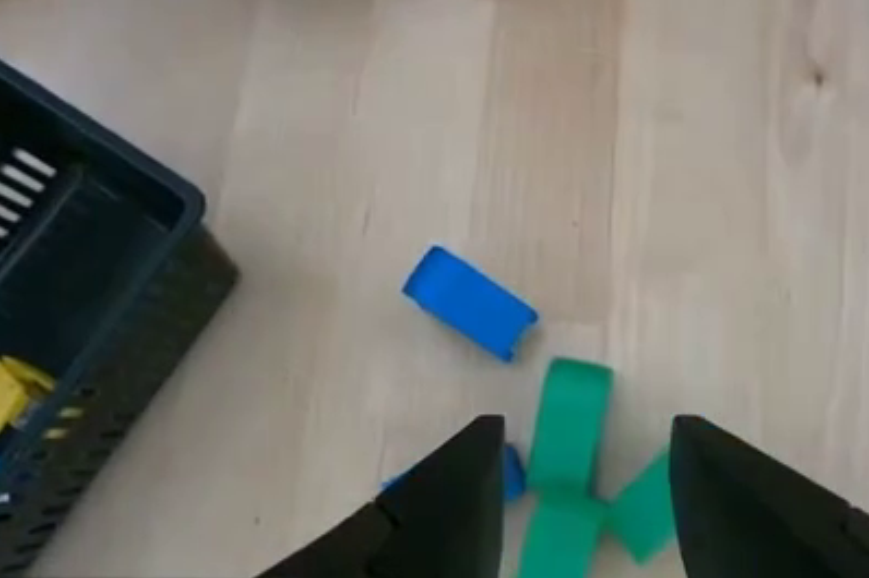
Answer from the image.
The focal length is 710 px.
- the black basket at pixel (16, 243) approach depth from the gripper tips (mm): 154
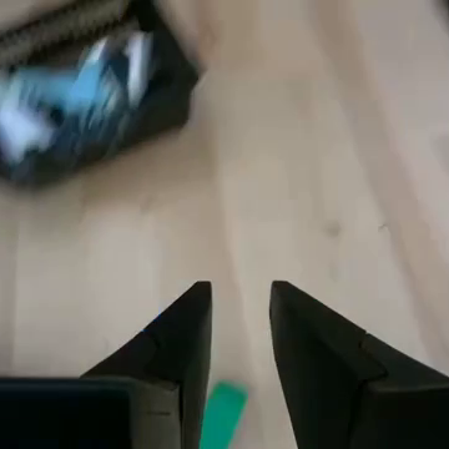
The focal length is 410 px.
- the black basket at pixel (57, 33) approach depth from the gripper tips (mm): 221
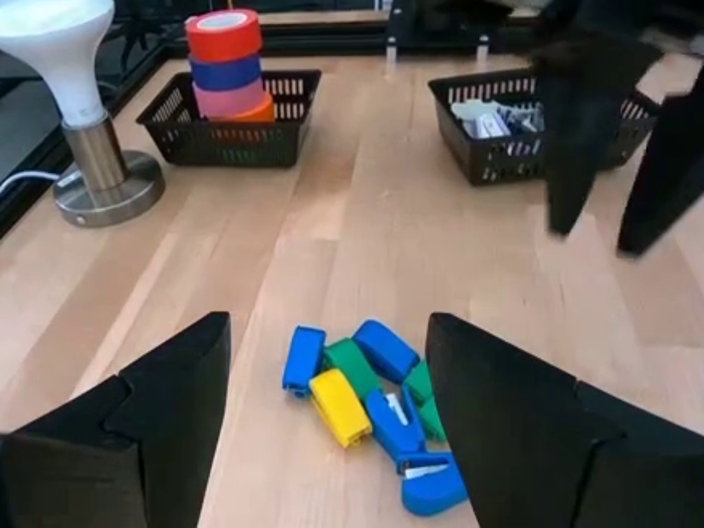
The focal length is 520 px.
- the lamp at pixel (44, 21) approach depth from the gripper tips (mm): 288
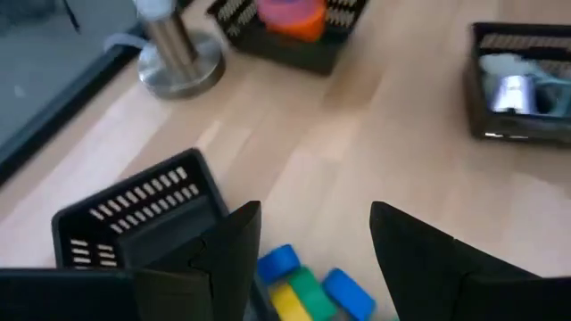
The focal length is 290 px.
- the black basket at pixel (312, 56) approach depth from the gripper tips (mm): 224
